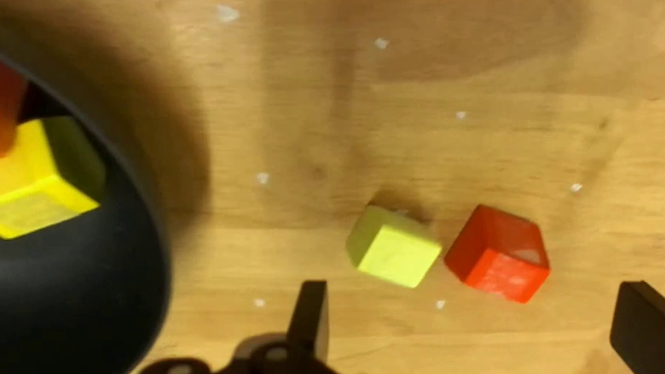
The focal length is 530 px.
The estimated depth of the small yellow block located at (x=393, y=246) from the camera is 25 cm.
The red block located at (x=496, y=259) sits 26 cm from the camera.
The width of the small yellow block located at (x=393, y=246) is 4 cm.
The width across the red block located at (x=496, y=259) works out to 5 cm.
